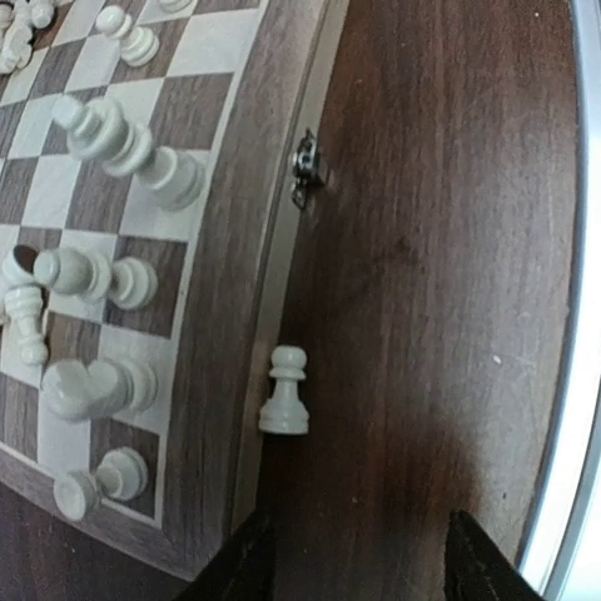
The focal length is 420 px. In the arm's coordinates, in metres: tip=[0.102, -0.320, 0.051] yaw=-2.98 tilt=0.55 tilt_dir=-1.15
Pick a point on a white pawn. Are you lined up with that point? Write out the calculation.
White pawn: at (283, 416)
Spot straight below the gripper: (380, 486)
Gap right in the image ~ -0.029 m
Gap up in the image ~ 0.024 m
Image right, in the arm's axes = (cos(yaw), sin(yaw)) = (cos(-2.98), sin(-2.98)) = (-0.987, -0.161)
Image up, in the arm's axes = (-sin(yaw), cos(yaw)) = (0.161, -0.987)
Move = gap right * image right + gap up * image up = -0.029 * (-0.987, -0.161) + 0.024 * (0.161, -0.987) = (0.032, -0.019) m
Target = tip + move = (0.102, -0.320) + (0.032, -0.019) = (0.134, -0.339) m
Length of the move = sqrt(0.032**2 + (-0.019)**2) = 0.037 m
Lined up (within 0.02 m)? 0.037 >= 0.02, so no
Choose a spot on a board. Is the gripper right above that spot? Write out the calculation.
Board: at (222, 93)
Spot straight below the gripper: (380, 486)
Gap right in the image ~ -0.049 m
Gap up in the image ~ 0.130 m
Image right, in the arm's axes = (cos(yaw), sin(yaw)) = (cos(-2.98), sin(-2.98)) = (-0.987, -0.161)
Image up, in the arm's axes = (-sin(yaw), cos(yaw)) = (0.161, -0.987)
Move = gap right * image right + gap up * image up = -0.049 * (-0.987, -0.161) + 0.130 * (0.161, -0.987) = (0.069, -0.120) m
Target = tip + move = (0.102, -0.320) + (0.069, -0.120) = (0.171, -0.440) m
Length of the move = sqrt(0.069**2 + (-0.120)**2) = 0.138 m
Lined up (within 0.02 m)? 0.138 >= 0.02, so no
